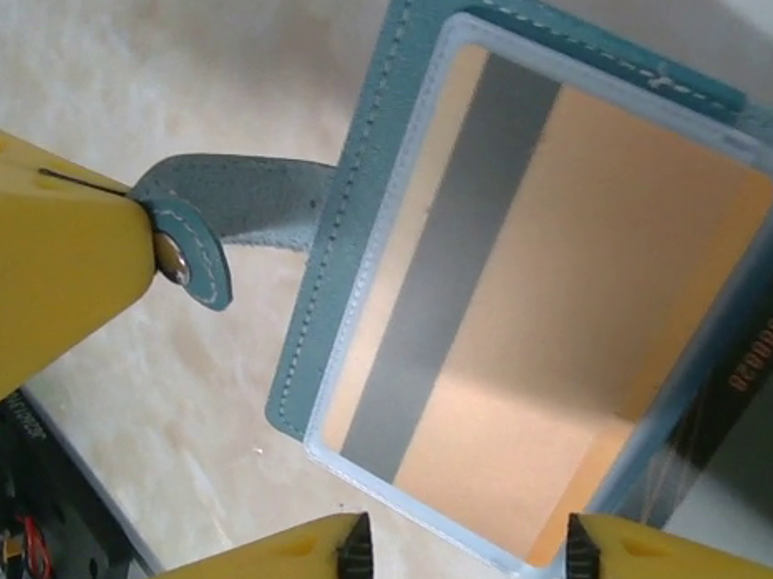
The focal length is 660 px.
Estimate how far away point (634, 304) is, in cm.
10.6
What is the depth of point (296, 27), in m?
0.170
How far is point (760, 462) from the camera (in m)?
0.103
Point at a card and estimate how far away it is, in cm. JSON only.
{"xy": [563, 246], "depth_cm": 10.8}
